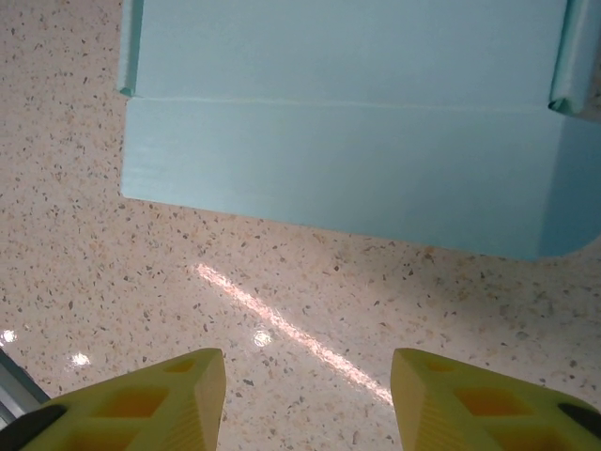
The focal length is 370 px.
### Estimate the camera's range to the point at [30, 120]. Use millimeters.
226 millimeters

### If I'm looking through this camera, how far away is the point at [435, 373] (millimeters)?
75 millimeters

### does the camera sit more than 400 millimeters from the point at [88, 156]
no

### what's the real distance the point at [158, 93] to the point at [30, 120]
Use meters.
0.146 meters

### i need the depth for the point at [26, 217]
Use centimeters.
23.1 centimeters

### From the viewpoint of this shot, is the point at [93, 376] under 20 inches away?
yes

